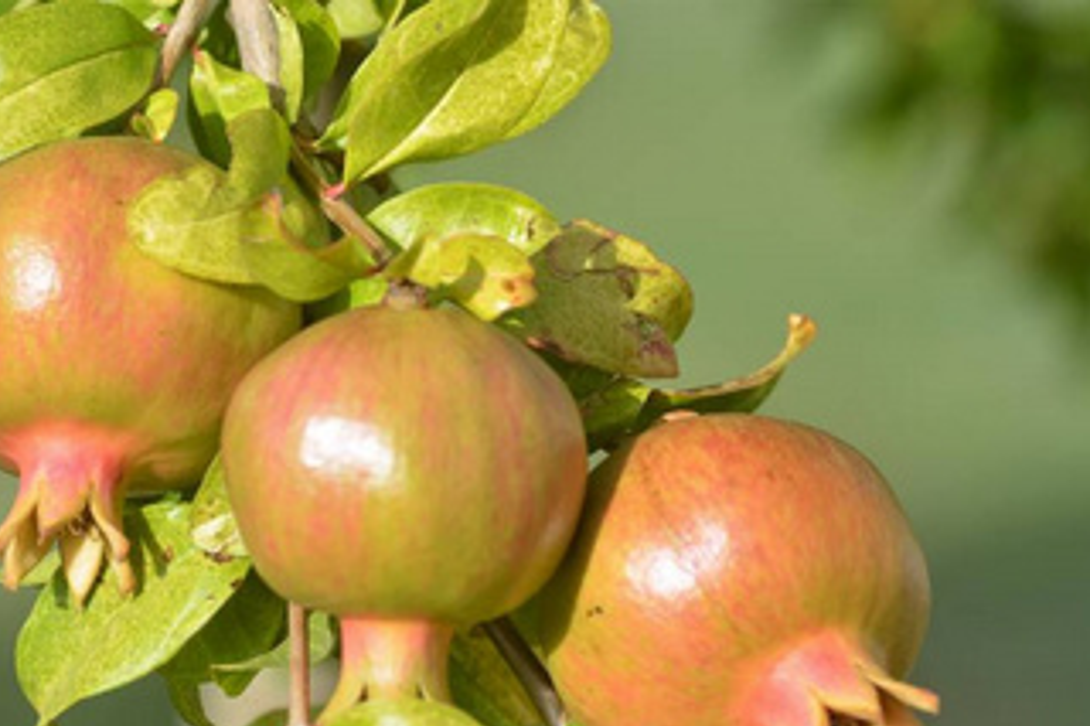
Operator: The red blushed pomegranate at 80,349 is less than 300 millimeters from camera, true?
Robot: Nope
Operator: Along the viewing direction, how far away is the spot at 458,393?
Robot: Roughly 608 millimeters.
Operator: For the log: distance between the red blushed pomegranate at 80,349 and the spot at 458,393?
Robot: It's about 74 millimeters.
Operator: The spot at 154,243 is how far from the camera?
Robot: 631 millimeters or so.
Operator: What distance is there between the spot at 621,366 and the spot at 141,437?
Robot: Best guess: 100 millimeters.
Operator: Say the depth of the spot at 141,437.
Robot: The spot at 141,437 sits about 643 millimeters away.
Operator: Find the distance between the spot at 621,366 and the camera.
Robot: That's 680 millimeters.
